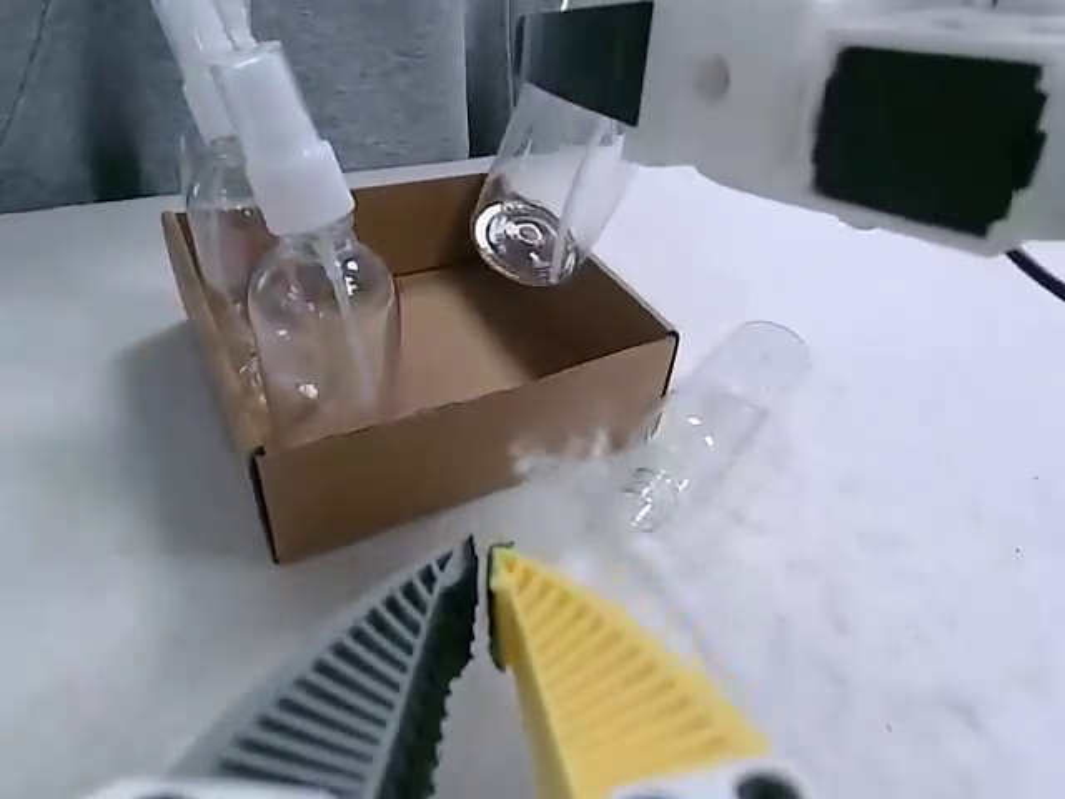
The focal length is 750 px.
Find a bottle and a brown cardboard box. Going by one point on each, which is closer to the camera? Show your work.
Bottle: at (323, 300), depth ≈ 20.5 cm
Brown cardboard box: at (508, 367), depth ≈ 33.5 cm
Comparison: 20.5 < 33.5
Answer: bottle
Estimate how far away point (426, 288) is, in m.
0.379
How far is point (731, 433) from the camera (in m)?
0.314
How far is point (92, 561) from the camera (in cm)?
24.3
